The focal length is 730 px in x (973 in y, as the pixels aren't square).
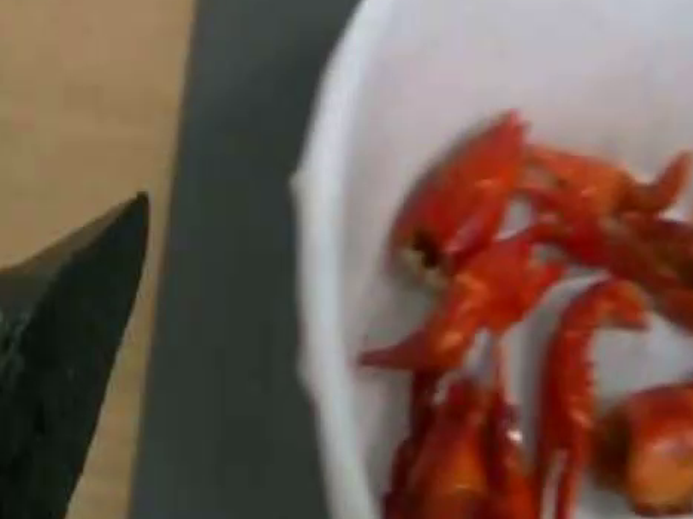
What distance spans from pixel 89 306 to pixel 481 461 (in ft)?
0.41

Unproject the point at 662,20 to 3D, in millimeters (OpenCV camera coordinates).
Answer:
(106, -60, 238)

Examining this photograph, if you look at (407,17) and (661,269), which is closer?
(407,17)

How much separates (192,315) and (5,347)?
15.4cm

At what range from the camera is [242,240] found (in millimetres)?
261

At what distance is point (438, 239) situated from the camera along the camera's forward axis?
23.3 centimetres

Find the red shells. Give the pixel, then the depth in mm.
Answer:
(567, 396), 223 mm

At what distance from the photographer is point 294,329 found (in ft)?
0.82

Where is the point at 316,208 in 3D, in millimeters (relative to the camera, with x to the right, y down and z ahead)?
(-7, -9, 164)

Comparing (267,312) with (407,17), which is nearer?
(407,17)

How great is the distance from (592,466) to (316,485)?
0.09m

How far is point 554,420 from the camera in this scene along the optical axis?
223mm

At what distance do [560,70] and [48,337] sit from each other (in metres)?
0.19

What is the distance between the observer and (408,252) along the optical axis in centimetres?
23.7

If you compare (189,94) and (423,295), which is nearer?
(423,295)

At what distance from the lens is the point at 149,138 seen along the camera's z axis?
275 millimetres

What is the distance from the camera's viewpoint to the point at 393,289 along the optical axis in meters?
0.24

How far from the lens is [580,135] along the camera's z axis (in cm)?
25.5
